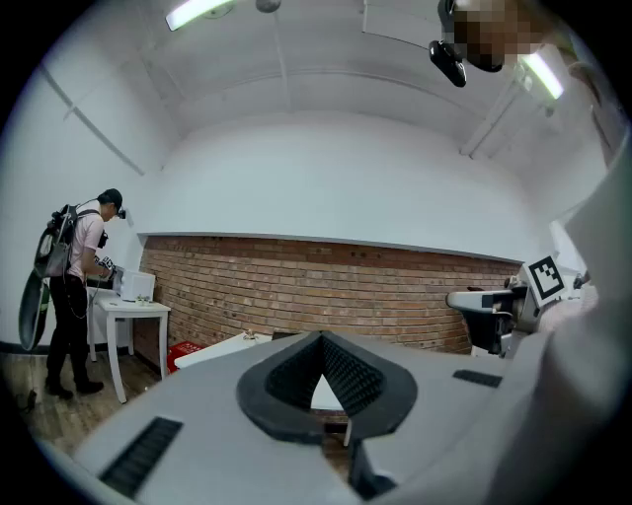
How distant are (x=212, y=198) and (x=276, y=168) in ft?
1.99

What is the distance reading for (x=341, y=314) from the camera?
94.3cm

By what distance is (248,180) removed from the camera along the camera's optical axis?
3.595 feet

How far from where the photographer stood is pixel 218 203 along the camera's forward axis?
1.05 metres

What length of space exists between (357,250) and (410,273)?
43.7cm

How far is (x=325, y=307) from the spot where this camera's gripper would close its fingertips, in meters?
0.90

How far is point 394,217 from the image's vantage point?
3.126 ft

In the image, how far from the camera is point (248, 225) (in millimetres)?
988

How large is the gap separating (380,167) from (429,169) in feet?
1.45

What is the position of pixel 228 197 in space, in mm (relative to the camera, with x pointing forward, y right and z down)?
(1064, -722, -457)

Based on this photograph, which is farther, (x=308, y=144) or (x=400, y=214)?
(x=308, y=144)

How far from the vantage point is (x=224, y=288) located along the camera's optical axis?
101.1 cm

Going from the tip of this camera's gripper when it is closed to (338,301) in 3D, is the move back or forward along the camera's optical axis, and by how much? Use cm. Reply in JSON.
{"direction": "forward", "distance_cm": 85.8}

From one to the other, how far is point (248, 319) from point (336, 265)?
2.397 feet

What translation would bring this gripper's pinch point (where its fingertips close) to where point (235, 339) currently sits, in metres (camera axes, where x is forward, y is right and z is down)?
(0.619, -0.483, 0.447)

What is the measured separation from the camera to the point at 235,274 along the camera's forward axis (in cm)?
103.9

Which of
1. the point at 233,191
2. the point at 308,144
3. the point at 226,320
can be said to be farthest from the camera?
the point at 308,144

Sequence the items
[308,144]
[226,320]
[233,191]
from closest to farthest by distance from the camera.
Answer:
[226,320] < [233,191] < [308,144]

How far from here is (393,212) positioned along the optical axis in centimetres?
95.9

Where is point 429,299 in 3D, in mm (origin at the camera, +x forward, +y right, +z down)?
(939, 835, 342)

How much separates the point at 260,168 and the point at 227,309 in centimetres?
117.1

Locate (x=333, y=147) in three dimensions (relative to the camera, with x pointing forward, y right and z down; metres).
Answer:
(1.136, 0.137, -0.933)

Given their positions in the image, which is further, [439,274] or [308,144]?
[308,144]

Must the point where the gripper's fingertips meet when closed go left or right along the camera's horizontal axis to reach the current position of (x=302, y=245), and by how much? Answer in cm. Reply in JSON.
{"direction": "left", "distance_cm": 11.7}

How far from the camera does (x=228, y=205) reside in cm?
104.1

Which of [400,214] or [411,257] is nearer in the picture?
[400,214]

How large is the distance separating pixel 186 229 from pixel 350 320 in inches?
57.99
